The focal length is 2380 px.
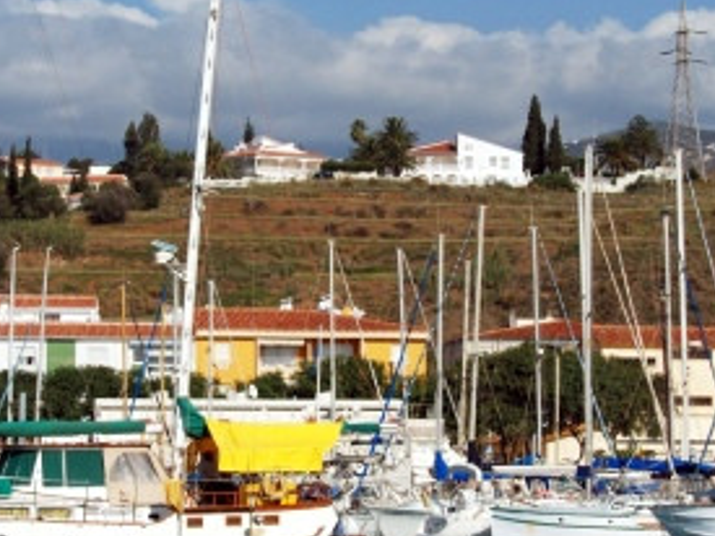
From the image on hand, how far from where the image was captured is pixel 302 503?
171 feet

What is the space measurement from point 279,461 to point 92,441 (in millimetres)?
4005

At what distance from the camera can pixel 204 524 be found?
4967 cm

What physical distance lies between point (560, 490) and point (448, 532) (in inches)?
298

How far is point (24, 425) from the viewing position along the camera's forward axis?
50.0 m

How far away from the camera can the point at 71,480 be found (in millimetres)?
50407

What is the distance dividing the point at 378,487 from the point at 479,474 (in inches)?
215

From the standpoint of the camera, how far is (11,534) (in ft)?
158

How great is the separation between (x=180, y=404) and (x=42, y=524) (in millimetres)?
3807

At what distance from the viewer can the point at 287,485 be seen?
5437cm

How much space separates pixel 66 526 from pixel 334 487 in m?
15.8

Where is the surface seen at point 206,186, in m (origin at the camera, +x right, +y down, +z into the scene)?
(-3.50, -1.90, 55.22)

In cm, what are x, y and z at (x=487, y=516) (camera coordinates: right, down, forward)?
(361, 690, 6631)

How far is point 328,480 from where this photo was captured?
225ft

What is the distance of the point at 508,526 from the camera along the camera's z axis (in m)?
66.0

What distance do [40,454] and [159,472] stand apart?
101 inches

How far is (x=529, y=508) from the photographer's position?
2598 inches

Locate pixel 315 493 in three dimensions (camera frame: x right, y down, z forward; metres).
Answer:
(-0.98, 5.28, 55.94)
